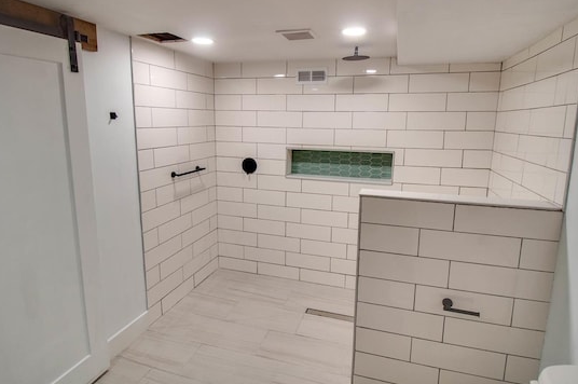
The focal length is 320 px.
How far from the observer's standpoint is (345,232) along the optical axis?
9.47 ft

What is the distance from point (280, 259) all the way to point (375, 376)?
156 centimetres

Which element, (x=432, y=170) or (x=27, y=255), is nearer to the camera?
(x=27, y=255)

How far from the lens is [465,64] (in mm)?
2366

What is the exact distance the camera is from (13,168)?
139 centimetres

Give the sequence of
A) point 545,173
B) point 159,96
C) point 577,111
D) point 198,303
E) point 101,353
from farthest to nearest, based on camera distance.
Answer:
point 198,303 > point 159,96 > point 101,353 > point 545,173 > point 577,111

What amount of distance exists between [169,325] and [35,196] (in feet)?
4.59

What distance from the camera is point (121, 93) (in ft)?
6.48

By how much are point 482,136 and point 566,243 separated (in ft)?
4.36

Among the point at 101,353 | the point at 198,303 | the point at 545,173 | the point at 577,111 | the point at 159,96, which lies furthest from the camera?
the point at 198,303

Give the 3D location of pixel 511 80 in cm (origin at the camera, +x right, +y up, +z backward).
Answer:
(141, 71, -205)

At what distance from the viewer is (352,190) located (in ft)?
9.22

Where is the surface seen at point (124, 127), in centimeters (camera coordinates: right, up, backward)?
(-104, 41, -202)

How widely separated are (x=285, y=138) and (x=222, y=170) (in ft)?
2.33

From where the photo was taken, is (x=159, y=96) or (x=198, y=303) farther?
(x=198, y=303)

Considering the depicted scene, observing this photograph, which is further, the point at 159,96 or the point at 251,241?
the point at 251,241

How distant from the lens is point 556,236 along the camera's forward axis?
1.34 m

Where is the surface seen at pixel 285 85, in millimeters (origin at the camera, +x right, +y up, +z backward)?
(-34, 933, -2808)

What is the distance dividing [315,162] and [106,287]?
6.16 feet

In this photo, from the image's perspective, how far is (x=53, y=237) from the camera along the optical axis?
1.58 m

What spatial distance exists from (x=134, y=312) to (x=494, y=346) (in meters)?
2.14

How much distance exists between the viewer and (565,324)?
1276 millimetres

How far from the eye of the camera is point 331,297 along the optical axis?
288 cm
